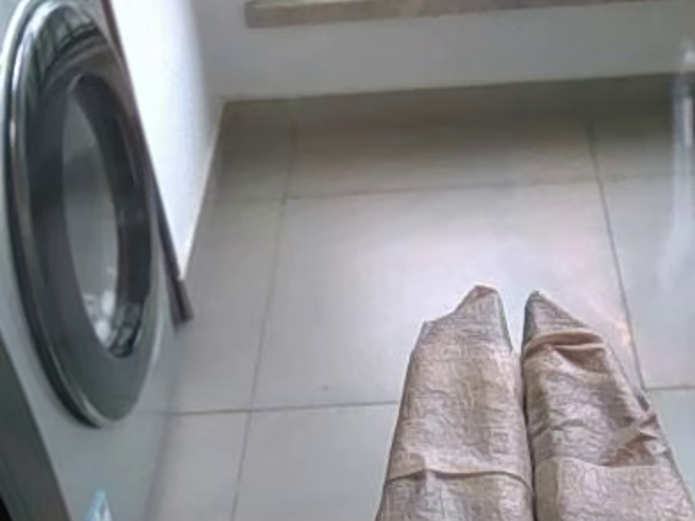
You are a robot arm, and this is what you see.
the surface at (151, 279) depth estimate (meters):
1.41
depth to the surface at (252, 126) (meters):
2.07
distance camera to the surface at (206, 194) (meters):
1.92
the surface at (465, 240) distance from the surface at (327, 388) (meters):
0.35
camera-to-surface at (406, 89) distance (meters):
2.04
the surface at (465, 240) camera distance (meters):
1.80
